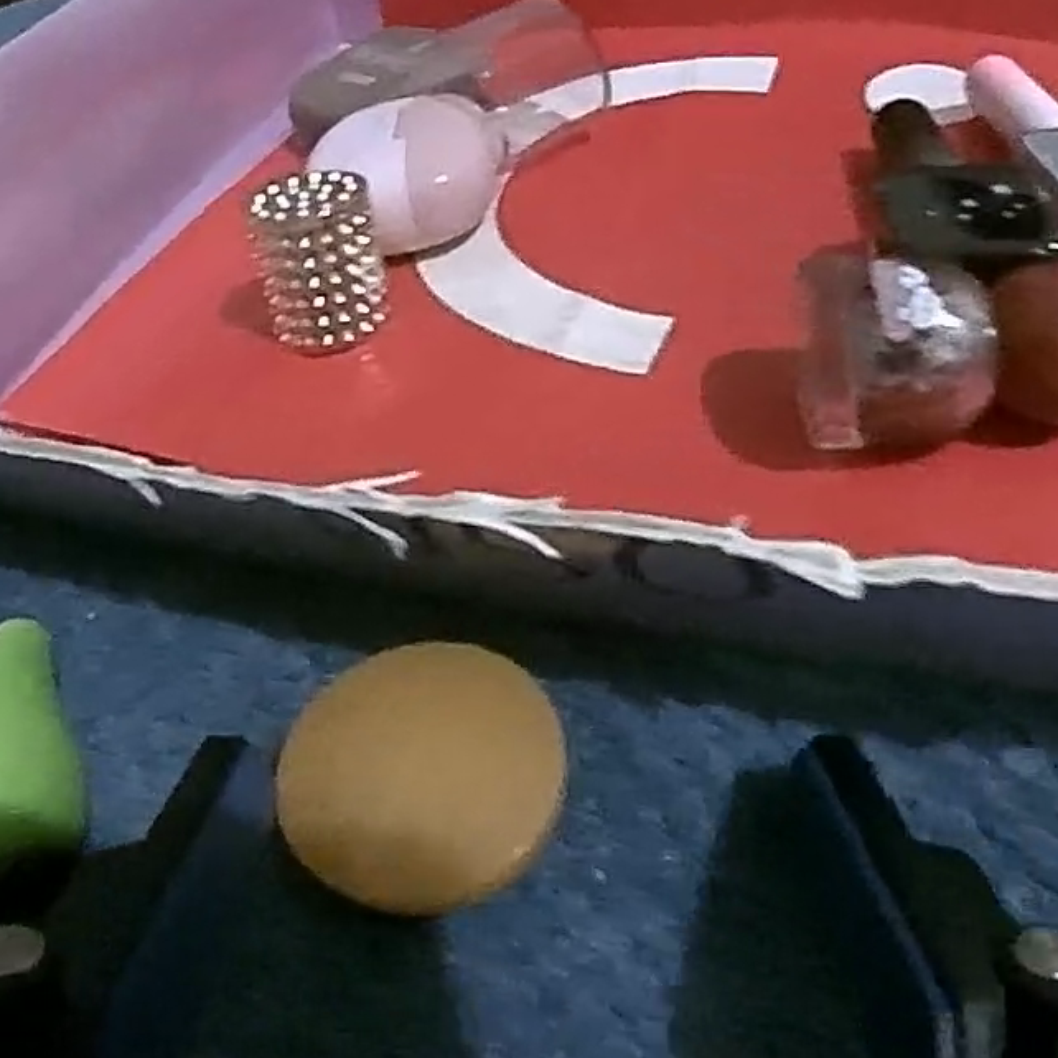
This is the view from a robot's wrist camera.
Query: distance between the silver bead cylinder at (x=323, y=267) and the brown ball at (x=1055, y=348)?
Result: 5.3 inches
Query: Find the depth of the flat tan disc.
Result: 4.8 inches
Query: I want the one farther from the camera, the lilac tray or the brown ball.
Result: the brown ball
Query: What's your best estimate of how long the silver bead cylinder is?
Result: 1.5 inches
